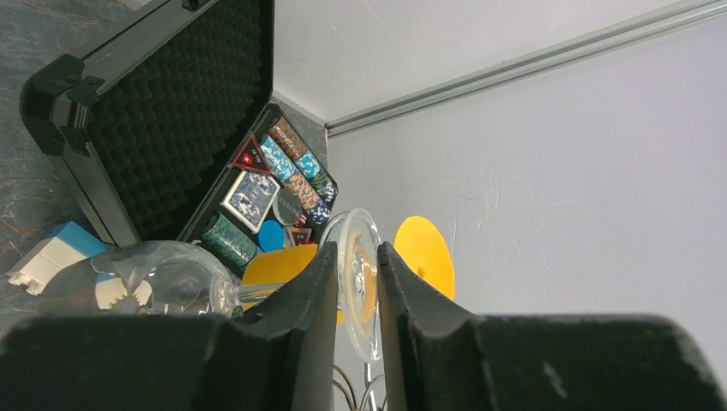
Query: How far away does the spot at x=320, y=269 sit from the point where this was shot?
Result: 4.3 inches
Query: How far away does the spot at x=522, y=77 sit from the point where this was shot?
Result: 25.8 inches
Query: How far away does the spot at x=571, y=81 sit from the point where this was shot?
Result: 24.1 inches
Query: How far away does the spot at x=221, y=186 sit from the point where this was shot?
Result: 18.6 inches
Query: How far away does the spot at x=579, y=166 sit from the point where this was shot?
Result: 22.9 inches
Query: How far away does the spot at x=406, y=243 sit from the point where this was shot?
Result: 9.7 inches
